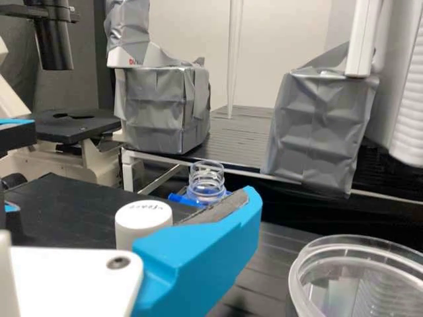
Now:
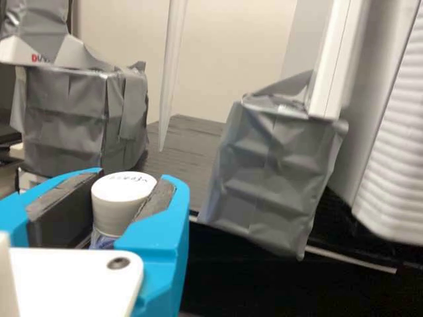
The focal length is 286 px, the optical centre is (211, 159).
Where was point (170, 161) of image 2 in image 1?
[229, 138]
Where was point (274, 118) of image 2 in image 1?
[318, 81]
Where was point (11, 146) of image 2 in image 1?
[114, 132]
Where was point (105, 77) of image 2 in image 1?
[183, 69]
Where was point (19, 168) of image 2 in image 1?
[122, 147]
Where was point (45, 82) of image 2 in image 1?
[139, 79]
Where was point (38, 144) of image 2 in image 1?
[136, 126]
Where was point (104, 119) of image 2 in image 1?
[183, 102]
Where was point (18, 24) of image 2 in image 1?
[120, 37]
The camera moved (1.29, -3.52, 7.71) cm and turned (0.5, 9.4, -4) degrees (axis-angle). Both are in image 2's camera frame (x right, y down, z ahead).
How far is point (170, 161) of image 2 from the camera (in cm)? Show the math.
Match in image 1: (229, 138)
Lens distortion: small
Without the rotation = (229, 138) rotated by (-0.5, -9.4, 4) degrees = (183, 140)
Disparity in y = 140 - 161 = -21 px
Pixels from centre = 140 - 159 = -19 px
Depth = (focal length * move down - pixels from centre * move ahead) / disparity = (286 * (-3.52) - (-19) * 7.71) / (-21) = (-1006.72 - (-146.49)) / (-21) = -860.23 / (-21) = 41.0 cm
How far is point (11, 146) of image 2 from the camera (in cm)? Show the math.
Match in image 1: (114, 132)
Lens distortion: too large to triangulate
Depth by eye ~ 33.3 cm
